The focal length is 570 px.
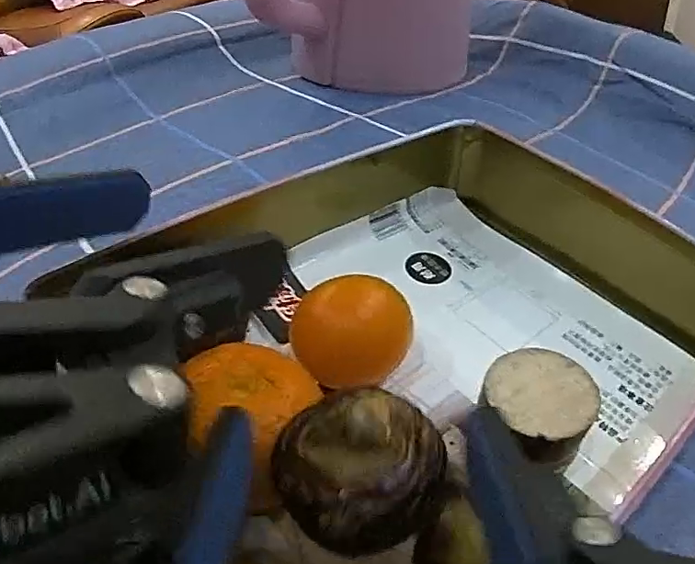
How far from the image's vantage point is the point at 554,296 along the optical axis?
0.219 m

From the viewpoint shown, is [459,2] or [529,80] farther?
[529,80]

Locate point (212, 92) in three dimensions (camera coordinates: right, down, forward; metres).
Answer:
(-0.093, -0.131, 0.367)

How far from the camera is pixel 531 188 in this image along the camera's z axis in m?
0.230

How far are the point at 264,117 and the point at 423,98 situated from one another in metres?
0.114

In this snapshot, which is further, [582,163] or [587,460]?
[582,163]

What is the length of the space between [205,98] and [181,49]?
2.99 inches

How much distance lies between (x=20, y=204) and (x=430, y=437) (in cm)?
11.1

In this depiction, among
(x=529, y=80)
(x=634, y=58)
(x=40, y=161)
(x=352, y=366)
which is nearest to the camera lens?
(x=352, y=366)

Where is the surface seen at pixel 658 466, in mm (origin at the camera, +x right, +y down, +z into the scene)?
(71, 42, 110)

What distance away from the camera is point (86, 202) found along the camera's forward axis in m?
0.136

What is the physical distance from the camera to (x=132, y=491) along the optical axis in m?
0.065

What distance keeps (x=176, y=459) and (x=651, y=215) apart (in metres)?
0.185

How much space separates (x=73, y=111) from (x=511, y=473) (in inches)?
13.76

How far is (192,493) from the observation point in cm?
8.5

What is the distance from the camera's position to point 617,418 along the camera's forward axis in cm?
17.2

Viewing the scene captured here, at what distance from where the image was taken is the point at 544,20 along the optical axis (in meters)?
0.402

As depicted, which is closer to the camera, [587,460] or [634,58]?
[587,460]

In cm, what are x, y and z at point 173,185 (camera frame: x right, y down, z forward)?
(-8.7, -4.8, 26.9)

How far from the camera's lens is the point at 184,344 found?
0.321ft

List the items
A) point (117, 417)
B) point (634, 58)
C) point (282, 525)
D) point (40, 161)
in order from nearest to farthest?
point (117, 417) < point (282, 525) < point (40, 161) < point (634, 58)

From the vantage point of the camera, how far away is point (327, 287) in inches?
6.81

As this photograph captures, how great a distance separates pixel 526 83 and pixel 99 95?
31.0 cm
